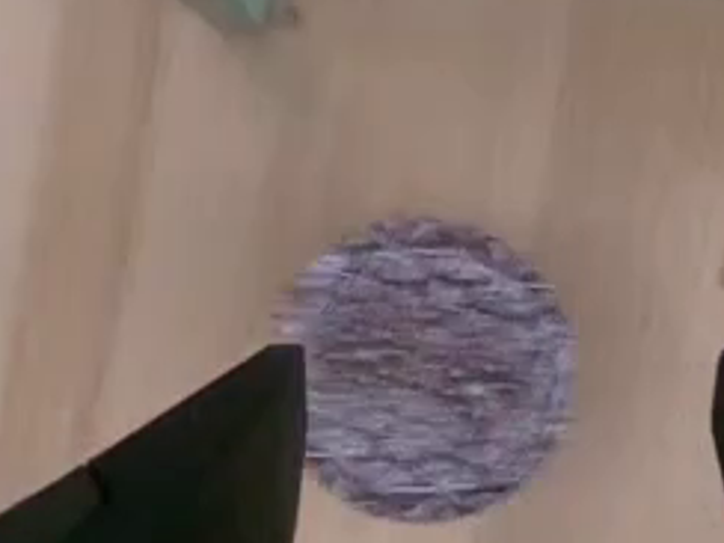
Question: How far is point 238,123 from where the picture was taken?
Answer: 226 mm

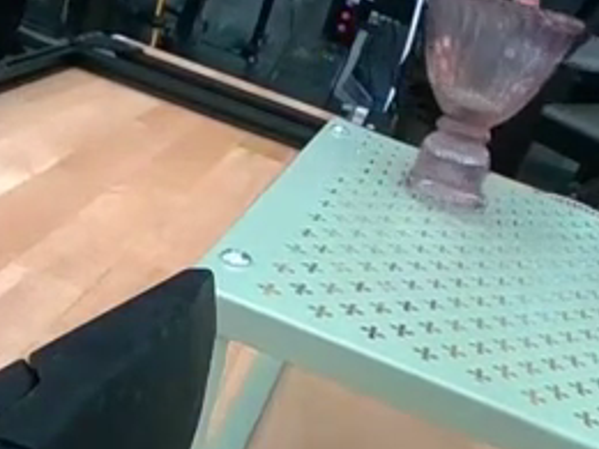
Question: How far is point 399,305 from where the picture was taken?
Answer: 232 mm

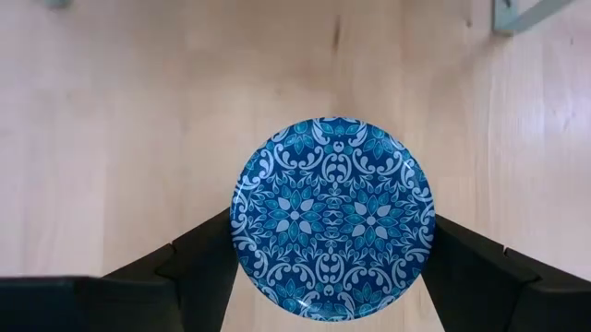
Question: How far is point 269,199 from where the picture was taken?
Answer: 89 mm

